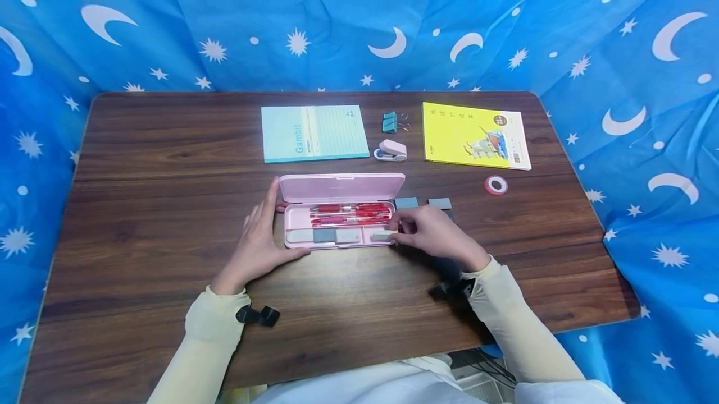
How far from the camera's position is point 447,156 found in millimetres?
576

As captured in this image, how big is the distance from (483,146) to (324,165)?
35.3cm

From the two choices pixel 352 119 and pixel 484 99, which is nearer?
pixel 352 119

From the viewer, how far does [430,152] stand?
0.574 metres

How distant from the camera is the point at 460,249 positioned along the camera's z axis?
1.270ft

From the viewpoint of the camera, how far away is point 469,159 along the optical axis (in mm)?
579

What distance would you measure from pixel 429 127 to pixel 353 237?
12.75 inches

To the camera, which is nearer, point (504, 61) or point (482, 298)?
point (482, 298)

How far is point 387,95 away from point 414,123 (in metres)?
0.108

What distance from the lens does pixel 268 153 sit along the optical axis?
528 mm

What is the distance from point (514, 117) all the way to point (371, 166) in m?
0.380

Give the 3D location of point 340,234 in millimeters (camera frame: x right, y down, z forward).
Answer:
(-26, 64, 471)

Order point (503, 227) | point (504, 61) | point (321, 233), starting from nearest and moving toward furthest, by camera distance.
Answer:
point (321, 233), point (503, 227), point (504, 61)

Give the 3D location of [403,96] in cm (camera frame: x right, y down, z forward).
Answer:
(11.4, -27.6, 63.5)

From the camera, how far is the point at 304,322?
0.432 m

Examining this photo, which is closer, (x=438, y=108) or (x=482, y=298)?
(x=482, y=298)

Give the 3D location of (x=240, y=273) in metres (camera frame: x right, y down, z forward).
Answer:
(-0.164, 0.115, 0.385)

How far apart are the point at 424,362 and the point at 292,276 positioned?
13.71 inches

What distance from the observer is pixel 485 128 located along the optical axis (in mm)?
617

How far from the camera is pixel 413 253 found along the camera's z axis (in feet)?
1.632

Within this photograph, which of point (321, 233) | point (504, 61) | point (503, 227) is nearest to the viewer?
point (321, 233)

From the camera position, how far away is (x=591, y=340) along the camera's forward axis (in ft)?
1.906

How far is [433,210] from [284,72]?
430 mm
